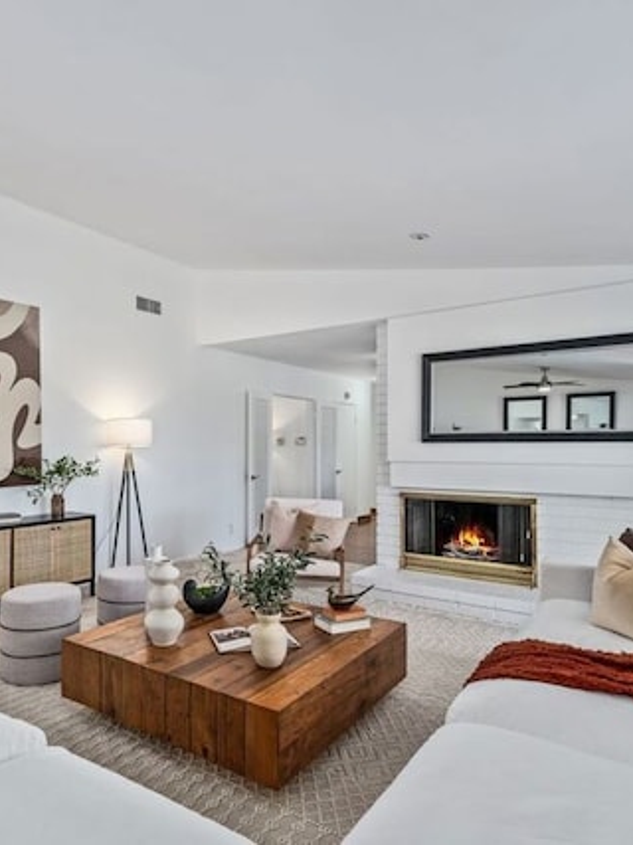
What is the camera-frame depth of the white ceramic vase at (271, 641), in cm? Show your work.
Opposite edges: (269, 614), (269, 669)
Physical size parallel to the image plane ≈ 22.1 cm
Size in pixels = 669 − 614 = 55 px
Focal length ≈ 610 px
Depth = focal length × physical size ÷ size in pixels = 610 × 22.1 ÷ 55 = 245.1 cm
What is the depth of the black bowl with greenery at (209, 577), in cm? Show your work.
Opposite edges: (224, 559), (192, 613)
Physical size parallel to the image plane ≈ 32.1 cm
Size in pixels = √((224 − 192)² + (613 − 559)²) = 63 px
Depth = focal length × physical size ÷ size in pixels = 610 × 32.1 ÷ 63 = 310.8 cm
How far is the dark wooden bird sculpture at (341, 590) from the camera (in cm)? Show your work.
Opposite edges: (344, 552), (335, 610)
Physical size parallel to the image plane ≈ 28.6 cm
Size in pixels = √((344 − 335)² + (610 − 552)²) = 59 px
Depth = focal length × physical size ÷ size in pixels = 610 × 28.6 ÷ 59 = 295.7 cm
